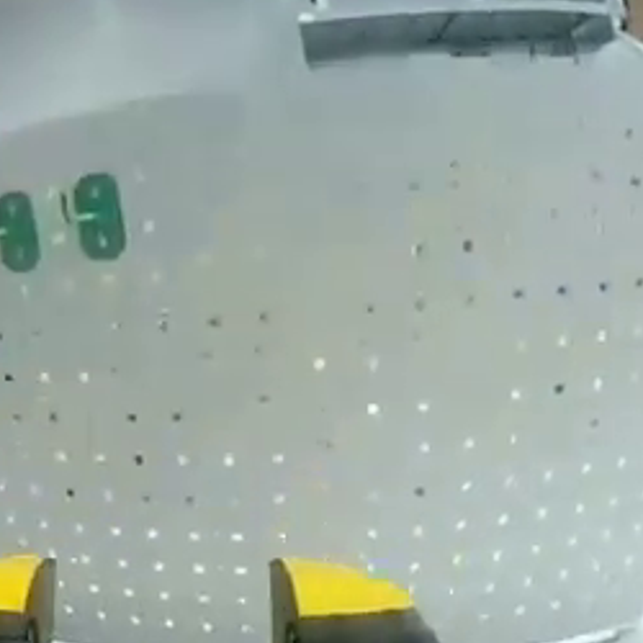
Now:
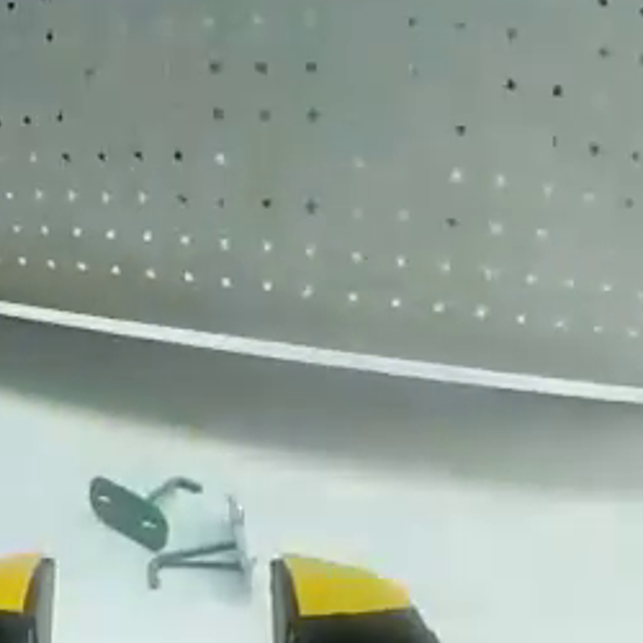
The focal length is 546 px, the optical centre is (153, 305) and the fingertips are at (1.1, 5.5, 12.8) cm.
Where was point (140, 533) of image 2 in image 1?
out of view
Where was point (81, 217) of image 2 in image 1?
[23, 542]
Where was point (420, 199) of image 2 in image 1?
[346, 514]
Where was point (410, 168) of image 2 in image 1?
[333, 495]
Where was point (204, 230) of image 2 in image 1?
[139, 555]
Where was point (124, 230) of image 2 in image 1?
[64, 552]
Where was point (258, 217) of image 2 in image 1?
[188, 543]
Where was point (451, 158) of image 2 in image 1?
[373, 474]
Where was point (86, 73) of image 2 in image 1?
[13, 417]
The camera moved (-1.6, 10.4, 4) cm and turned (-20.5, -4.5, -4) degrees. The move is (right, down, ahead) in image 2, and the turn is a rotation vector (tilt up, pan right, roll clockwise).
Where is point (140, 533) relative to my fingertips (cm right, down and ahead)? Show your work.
Match in image 1: out of view, so can't triangulate
Depth by eye ≈ 22.5 cm
Right of the camera ≈ -0.6 cm
Down from the camera ≈ 10.0 cm
Offset = (right, down, depth) − fingertips = (-0.6, 10.0, 22.5) − (1.1, 5.5, 12.8) = (-1.7, 4.5, 9.7) cm
Would the fingertips close on that exact spot? no
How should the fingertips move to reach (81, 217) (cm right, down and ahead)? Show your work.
Match in image 1: (23, 542)
Lens distortion: too large to triangulate
Depth by eye ≈ 35.3 cm
Right of the camera ≈ -4.8 cm
Down from the camera ≈ -5.8 cm
Offset = (right, down, depth) − fingertips = (-4.8, -5.8, 35.3) − (1.1, 5.5, 12.8) = (-5.9, -11.3, 22.5) cm
Would the fingertips close on that exact spot? no
